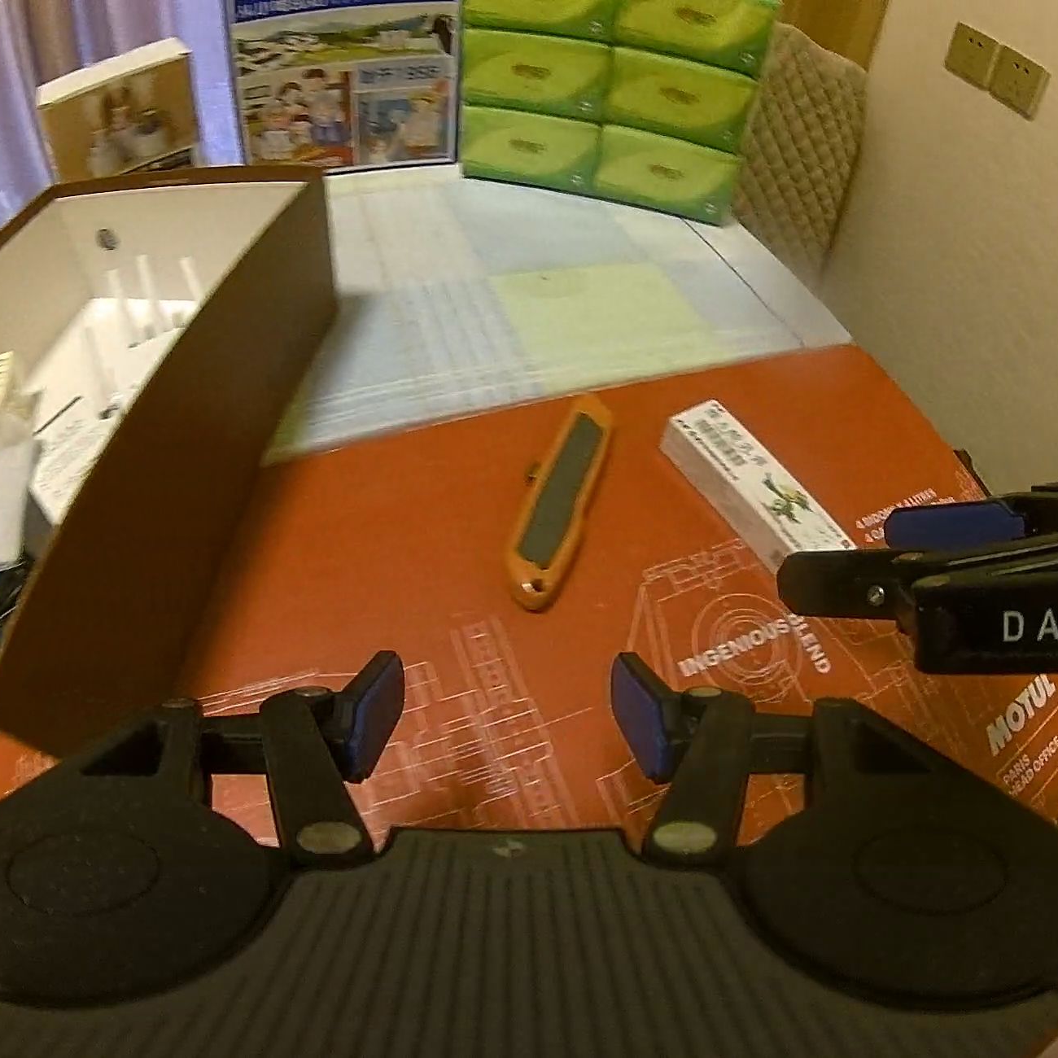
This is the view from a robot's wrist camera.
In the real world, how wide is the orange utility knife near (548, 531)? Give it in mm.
31 millimetres.
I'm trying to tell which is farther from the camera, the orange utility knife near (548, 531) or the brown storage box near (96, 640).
The orange utility knife.
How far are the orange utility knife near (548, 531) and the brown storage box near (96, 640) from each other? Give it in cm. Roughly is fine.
21 centimetres.
